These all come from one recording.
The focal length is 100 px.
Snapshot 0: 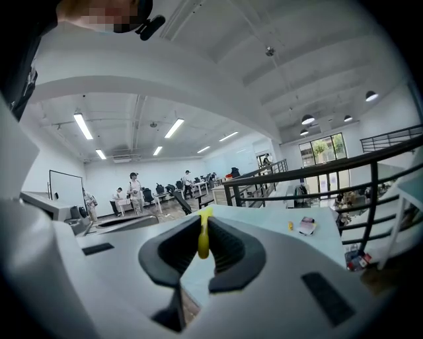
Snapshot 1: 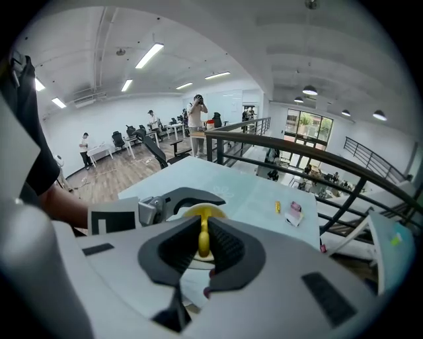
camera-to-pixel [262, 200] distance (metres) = 0.51
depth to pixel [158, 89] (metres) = 4.28
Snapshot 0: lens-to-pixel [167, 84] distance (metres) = 0.81
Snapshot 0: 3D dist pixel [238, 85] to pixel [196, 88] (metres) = 1.91
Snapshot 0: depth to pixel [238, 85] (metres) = 2.16
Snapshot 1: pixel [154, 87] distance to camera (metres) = 4.00
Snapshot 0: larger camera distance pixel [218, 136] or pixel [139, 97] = pixel [218, 136]
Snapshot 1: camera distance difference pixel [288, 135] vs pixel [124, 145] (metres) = 0.67
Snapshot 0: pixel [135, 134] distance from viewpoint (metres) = 3.39
